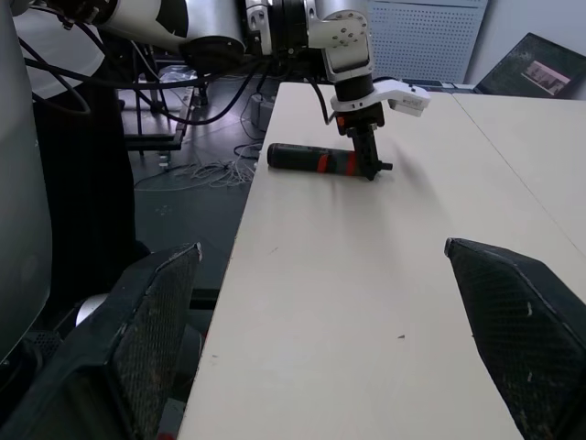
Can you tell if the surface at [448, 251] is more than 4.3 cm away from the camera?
yes
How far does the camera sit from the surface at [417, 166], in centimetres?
53.1
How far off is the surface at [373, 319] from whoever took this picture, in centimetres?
32.2
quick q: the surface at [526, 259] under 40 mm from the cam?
no
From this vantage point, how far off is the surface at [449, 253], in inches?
4.1
